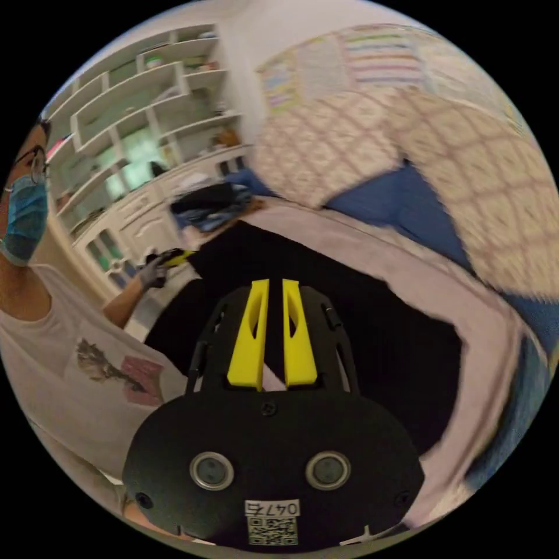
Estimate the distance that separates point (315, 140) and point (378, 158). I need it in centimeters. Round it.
36 cm.
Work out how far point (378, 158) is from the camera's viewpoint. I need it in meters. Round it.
0.50 m.
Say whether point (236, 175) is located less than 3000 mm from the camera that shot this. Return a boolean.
True
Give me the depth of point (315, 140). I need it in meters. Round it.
0.66 m.
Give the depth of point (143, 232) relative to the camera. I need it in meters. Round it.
1.33 m.
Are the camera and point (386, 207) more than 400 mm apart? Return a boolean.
True
